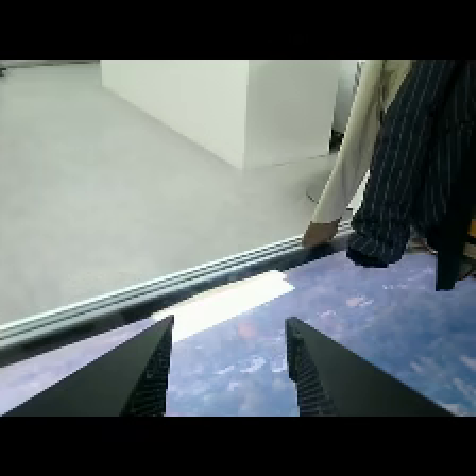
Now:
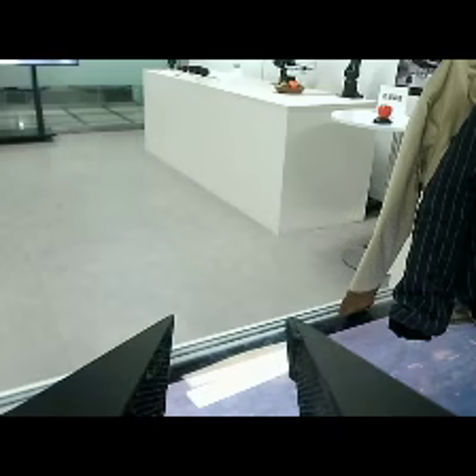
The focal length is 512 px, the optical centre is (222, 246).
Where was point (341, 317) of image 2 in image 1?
[304, 250]
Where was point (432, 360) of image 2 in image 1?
[388, 284]
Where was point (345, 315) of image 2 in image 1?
[308, 247]
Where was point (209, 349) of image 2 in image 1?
[171, 287]
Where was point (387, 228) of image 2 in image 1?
[347, 158]
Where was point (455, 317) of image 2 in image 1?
[411, 246]
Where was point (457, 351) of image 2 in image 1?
[412, 276]
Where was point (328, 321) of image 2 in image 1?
[291, 255]
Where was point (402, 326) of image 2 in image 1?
[360, 253]
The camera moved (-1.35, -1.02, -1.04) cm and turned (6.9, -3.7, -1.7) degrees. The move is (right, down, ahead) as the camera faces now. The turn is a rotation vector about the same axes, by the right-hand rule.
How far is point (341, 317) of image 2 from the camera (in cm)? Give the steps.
In image 1: (304, 250)
Lens distortion: small
Corrected for the turn = (304, 250) rotated by (-6.9, 3.7, 1.7) degrees = (338, 315)
Shift in x = 338 - 341 = -3 px, too small to triangulate
Depth by eye ≈ 120.3 cm
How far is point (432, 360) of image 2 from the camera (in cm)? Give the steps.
In image 1: (388, 284)
Lens distortion: small
Corrected for the turn = (388, 284) rotated by (-6.9, 3.7, 1.7) degrees = (426, 354)
Shift in x = 426 - 432 = -6 px, too small to triangulate
Depth by eye ≈ 98.7 cm
